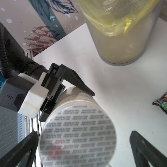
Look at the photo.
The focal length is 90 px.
range to the lid at (77, 137) (mm)	98
the lid at (77, 137) left-right offset (mm; positive means right)	-8
gripper-frame vertical shift to the lid at (77, 137) (mm; positive means up)	-4
